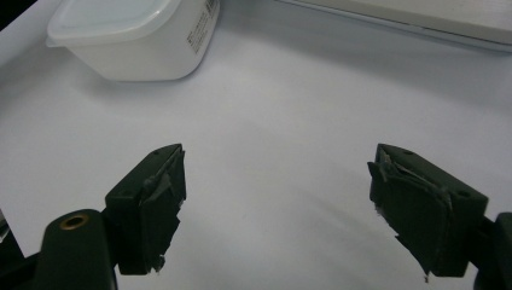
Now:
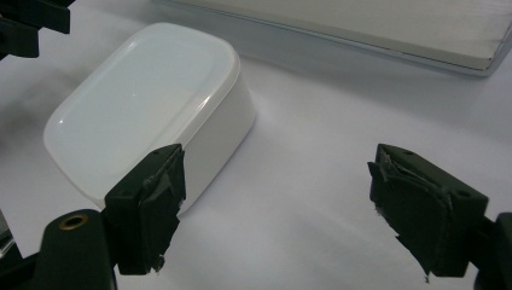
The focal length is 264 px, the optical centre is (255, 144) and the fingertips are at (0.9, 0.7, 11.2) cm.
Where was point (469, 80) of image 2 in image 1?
[496, 56]
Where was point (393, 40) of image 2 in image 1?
[412, 13]
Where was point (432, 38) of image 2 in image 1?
[457, 10]
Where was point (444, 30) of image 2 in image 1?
[471, 2]
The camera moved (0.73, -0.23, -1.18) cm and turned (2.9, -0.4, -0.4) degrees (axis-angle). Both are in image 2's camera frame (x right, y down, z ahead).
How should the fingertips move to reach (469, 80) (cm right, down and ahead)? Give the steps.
In image 1: (496, 56)
Lens distortion: small
With the camera's turn undone = (496, 56) rotated by (-2.9, 0.4, 0.4) degrees = (496, 72)
Parallax in x = 496 − 469 = 27 px
Pixels from centre = 496 − 255 = 241 px
Depth = (focal length × move right − pixels from centre × move ahead) / parallax = (264 × 0.73 − 241 × (-1.18)) / 27 = (192.72 − (-284.38)) / 27 = 477.1 / 27 = 17.7 cm
Right of the camera ≈ 14.5 cm
Down from the camera ≈ -4.4 cm
From the fingertips = (right, down, depth) − fingertips = (14.5, -4.4, 17.7) − (0.9, 0.7, 11.2) = (13.6, -5.1, 6.5) cm
Between the fingers? no
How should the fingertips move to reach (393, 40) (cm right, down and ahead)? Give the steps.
In image 1: (412, 13)
Lens distortion: small
With the camera's turn undone = (412, 13) rotated by (-2.9, 0.4, 0.4) degrees = (412, 30)
Parallax in x = 412 − 393 = 19 px
Pixels from centre = 412 − 255 = 157 px
Depth = (focal length × move right − pixels from centre × move ahead) / parallax = (264 × 0.73 − 157 × (-1.18)) / 19 = (192.72 − (-185.26)) / 19 = 377.98 / 19 = 19.9 cm
Right of the camera ≈ 10.5 cm
Down from the camera ≈ -8.0 cm
From the fingertips = (right, down, depth) − fingertips = (10.5, -8.0, 19.9) − (0.9, 0.7, 11.2) = (9.6, -8.7, 8.7) cm
Between the fingers? no
